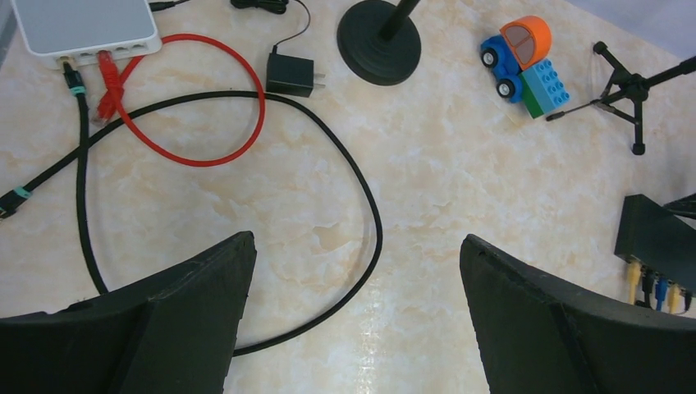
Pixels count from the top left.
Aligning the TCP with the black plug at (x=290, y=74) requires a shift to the left.
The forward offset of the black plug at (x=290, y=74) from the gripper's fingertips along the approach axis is 10 inches.
